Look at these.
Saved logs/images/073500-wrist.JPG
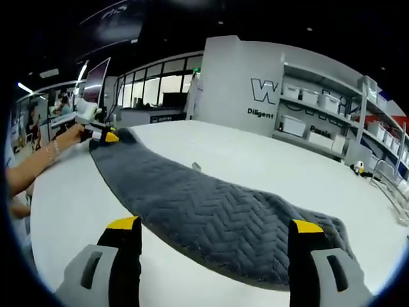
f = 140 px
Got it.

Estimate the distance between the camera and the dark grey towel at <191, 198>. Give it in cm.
20.8

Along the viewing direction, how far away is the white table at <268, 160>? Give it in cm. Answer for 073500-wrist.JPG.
46.0

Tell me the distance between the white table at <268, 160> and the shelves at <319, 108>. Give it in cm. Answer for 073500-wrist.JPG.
181.0

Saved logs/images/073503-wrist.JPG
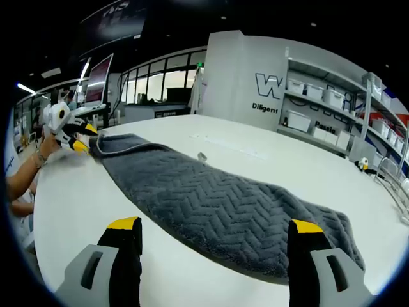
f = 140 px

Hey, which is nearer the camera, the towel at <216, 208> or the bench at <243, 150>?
towel

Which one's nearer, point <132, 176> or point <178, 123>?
point <132, 176>

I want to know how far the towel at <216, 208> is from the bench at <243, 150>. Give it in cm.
29.7

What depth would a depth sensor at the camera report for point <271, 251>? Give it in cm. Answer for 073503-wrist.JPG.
11.5

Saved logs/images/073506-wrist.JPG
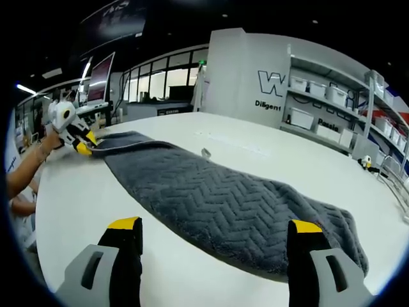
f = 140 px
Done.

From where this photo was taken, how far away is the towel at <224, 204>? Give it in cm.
17.6

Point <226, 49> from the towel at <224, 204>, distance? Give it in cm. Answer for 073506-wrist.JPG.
306.1

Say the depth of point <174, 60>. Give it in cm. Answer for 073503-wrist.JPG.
341.8

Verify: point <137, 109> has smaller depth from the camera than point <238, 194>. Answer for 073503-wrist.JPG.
no

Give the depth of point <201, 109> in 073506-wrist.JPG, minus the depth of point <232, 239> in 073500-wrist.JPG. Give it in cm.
263.6

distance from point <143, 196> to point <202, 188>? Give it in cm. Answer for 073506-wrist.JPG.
9.2

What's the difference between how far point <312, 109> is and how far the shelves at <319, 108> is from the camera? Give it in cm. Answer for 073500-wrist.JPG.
46.8

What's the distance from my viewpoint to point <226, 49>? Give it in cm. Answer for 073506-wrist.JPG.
211.6

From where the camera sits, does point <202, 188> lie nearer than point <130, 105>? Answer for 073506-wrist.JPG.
yes

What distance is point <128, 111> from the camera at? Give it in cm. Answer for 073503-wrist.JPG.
240.1

